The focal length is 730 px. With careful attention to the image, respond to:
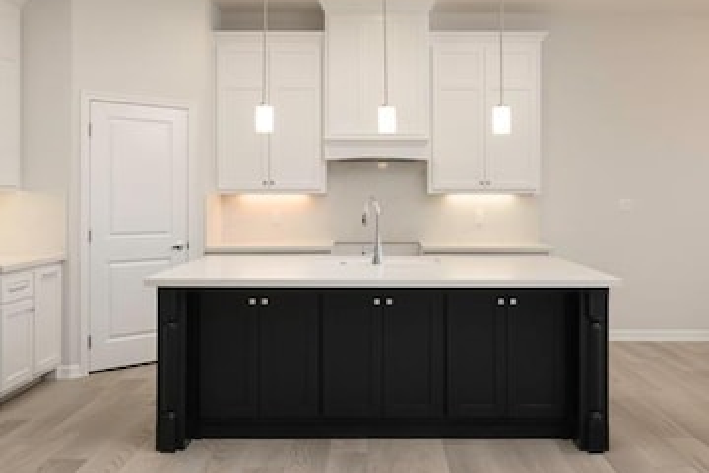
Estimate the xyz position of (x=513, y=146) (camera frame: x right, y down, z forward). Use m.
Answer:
(1.38, -0.78, 6.30)

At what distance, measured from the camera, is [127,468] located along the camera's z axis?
3626 mm

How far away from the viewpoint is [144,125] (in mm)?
5733

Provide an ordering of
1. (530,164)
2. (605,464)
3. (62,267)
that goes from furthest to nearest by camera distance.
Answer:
(530,164), (62,267), (605,464)

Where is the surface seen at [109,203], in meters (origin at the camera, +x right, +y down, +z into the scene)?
(-1.83, -0.25, 5.55)

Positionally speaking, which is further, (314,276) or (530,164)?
(530,164)

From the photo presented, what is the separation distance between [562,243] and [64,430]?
4.42 metres

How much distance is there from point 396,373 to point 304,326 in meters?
0.56

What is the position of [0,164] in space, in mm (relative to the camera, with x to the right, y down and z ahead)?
(-2415, -499, 5085)

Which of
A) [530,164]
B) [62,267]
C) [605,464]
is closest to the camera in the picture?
[605,464]

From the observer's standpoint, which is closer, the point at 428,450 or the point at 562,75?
the point at 428,450

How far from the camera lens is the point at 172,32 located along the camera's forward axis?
5858 millimetres

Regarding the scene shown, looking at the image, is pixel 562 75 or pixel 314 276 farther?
pixel 562 75

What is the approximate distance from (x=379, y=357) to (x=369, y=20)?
129 inches

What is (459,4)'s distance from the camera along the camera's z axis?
248 inches

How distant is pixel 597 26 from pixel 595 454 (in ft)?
14.0

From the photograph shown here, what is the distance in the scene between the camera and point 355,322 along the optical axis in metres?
3.95

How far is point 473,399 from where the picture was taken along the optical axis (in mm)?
3962

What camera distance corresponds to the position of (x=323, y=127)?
6.27 metres

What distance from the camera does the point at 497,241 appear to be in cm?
666

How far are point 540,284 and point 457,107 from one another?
2945 mm

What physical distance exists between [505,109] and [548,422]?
1769 mm

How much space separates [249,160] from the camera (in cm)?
632
